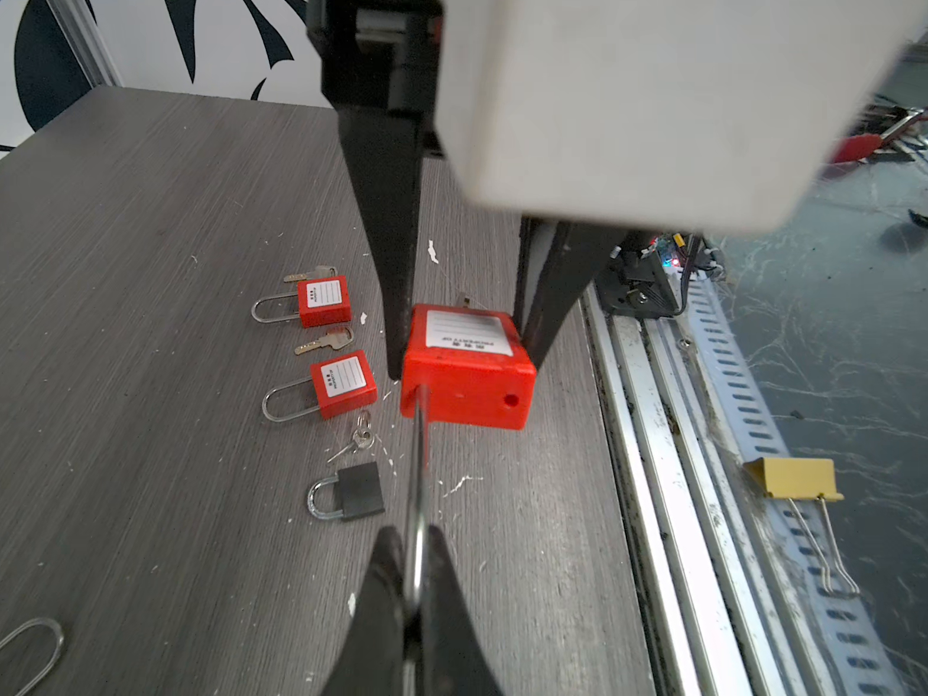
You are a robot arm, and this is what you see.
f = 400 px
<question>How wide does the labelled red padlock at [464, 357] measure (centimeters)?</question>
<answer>3.8 centimeters</answer>
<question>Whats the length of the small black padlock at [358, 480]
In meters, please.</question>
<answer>0.053 meters</answer>
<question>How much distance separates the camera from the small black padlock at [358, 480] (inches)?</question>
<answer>10.8 inches</answer>
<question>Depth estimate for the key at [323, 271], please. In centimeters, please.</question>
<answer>40.6 centimeters</answer>
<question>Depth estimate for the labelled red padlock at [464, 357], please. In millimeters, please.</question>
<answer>117 millimeters</answer>
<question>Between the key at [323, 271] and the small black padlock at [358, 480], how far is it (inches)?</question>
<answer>8.2 inches</answer>
